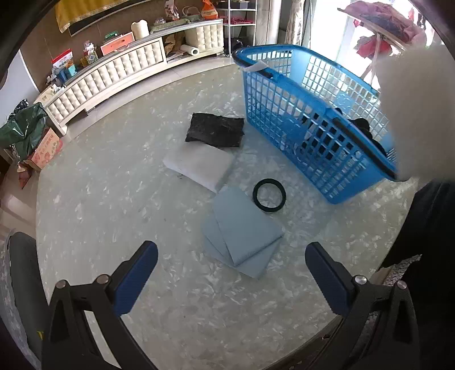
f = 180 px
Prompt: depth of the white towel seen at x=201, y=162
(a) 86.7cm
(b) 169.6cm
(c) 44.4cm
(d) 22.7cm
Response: (d)

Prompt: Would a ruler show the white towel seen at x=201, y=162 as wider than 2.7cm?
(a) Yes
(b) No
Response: (a)

